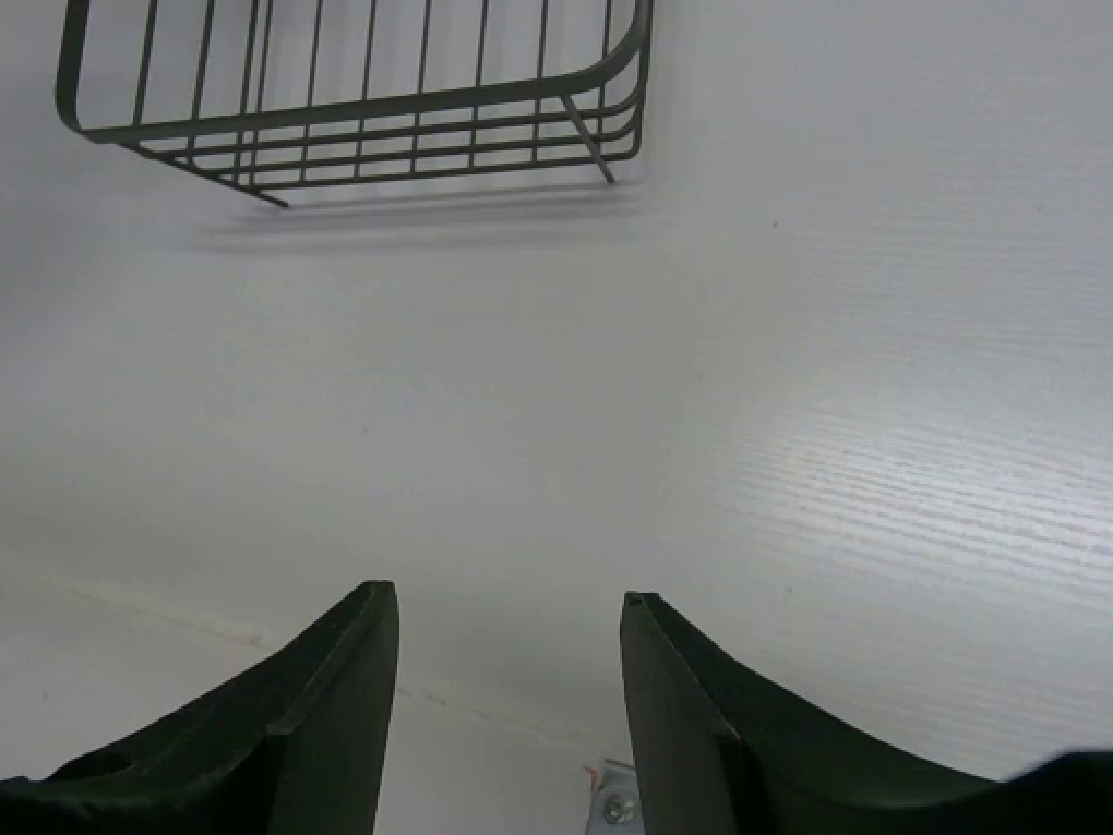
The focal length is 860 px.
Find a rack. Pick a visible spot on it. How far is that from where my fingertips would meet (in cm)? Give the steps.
Where the fingertips would meet: pixel (501, 606), depth ~ 14.9 cm
Rack: pixel (262, 79), depth ~ 45.1 cm
Forward = object depth - fingertip depth = 45.1 - 14.9 = 30.2 cm
Right of the fingertips ~ -13.2 cm
Down from the fingertips ~ -23.4 cm
Distance = sqrt(forward**2 + right**2 + down**2) = sqrt(30.2**2 + (-13.2)**2 + (-23.4)**2) = 40.4 cm
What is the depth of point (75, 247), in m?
0.491
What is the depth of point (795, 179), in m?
0.359
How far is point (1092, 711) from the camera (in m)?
0.302
